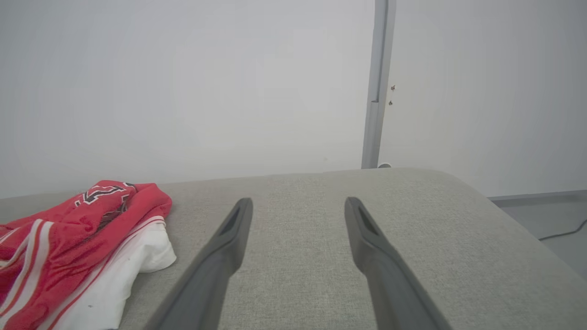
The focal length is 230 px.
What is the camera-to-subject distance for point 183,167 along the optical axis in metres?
0.596

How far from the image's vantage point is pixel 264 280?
0.234 meters

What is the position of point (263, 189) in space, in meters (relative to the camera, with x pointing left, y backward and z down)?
(0.052, -0.395, 0.045)

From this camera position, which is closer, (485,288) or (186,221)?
(485,288)

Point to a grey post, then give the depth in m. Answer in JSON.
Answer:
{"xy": [379, 82], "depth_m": 0.578}

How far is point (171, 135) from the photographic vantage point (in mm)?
561

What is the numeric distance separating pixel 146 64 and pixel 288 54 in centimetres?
31.5

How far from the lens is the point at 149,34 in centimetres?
47.1

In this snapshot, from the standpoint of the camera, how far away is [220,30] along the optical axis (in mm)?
479

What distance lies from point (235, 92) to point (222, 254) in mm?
509

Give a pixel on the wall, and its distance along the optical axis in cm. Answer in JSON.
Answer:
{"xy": [183, 92], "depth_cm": 52.3}

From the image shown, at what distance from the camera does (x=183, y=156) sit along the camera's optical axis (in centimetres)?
58.4

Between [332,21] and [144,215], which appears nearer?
[144,215]

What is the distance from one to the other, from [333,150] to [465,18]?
0.449 meters

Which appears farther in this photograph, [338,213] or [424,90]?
[424,90]

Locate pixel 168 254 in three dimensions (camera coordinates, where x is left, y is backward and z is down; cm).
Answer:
(13.9, -25.3, 10.2)

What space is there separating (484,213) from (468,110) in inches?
16.84

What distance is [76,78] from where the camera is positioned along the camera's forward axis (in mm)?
490

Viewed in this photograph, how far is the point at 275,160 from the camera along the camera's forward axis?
0.609 meters
